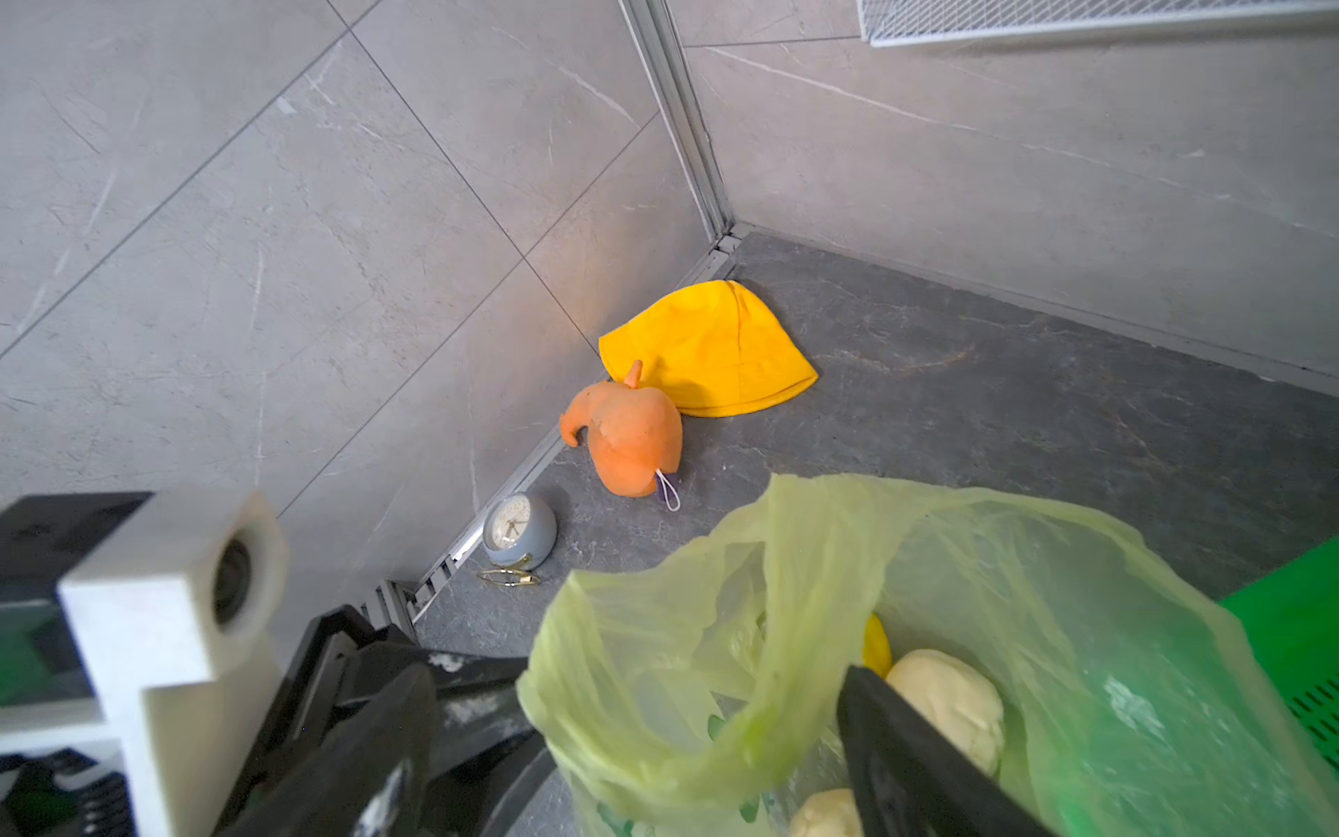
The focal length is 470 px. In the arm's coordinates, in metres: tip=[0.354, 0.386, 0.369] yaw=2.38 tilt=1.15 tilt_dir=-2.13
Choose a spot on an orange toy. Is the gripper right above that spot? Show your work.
Orange toy: pixel (630, 434)
Where the gripper would land: (840, 765)
Gap right in the image ≈ -0.140 m
Gap up in the image ≈ 0.262 m
Image right, in the arm's axes = (cos(yaw), sin(yaw)) = (cos(2.38), sin(2.38)) = (-0.724, 0.690)
Image up, in the arm's axes = (-sin(yaw), cos(yaw)) = (-0.690, -0.724)
Move = gap right × image right + gap up × image up = -0.140 × (-0.724, 0.690) + 0.262 × (-0.690, -0.724) = (-0.079, -0.286) m
Goal = tip + move = (0.354, 0.386) + (-0.079, -0.286) = (0.275, 0.100) m
Length of the move = √((-0.079)² + (-0.286)²) = 0.297 m
Lined up (within 0.02 m)? 0.297 ≥ 0.02, so no
